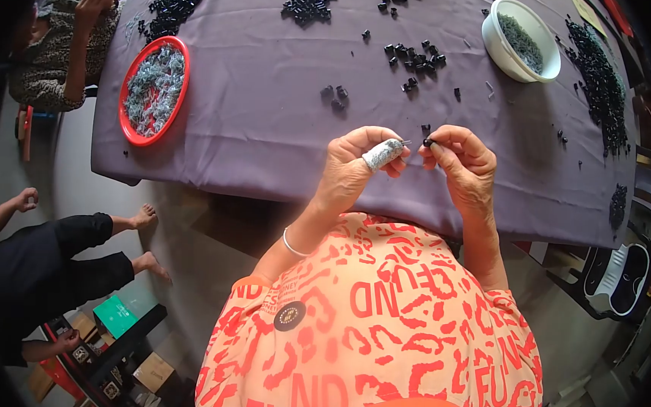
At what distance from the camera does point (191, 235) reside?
100.0cm

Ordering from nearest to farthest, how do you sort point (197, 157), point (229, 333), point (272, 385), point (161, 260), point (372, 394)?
point (372, 394) → point (272, 385) → point (229, 333) → point (197, 157) → point (161, 260)

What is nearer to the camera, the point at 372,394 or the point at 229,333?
the point at 372,394

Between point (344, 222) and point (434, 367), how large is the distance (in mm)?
221

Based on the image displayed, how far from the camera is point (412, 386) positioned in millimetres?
121

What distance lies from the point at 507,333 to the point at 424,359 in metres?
0.12

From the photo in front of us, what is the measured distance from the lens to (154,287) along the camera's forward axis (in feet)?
3.76

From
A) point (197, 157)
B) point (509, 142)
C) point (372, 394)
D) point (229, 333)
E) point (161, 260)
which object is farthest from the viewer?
point (161, 260)

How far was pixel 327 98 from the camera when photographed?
0.34 meters

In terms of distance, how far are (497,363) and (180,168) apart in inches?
21.70

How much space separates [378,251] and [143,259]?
4.235 ft

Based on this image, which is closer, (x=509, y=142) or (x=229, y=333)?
(x=229, y=333)

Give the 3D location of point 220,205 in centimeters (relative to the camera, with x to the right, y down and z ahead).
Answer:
(-29.7, 0.4, 62.0)

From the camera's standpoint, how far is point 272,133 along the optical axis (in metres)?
0.36

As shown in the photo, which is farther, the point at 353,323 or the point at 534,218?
the point at 534,218

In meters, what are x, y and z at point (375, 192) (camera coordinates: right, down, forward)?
(0.076, -0.017, 0.353)

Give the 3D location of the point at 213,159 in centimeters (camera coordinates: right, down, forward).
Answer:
(-20.0, -8.0, 38.0)

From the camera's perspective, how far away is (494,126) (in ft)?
1.00

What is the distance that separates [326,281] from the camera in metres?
0.22

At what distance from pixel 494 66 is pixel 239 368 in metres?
0.55

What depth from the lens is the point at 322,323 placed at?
187 mm

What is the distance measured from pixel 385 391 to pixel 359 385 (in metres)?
0.02

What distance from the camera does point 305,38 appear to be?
31.6 cm
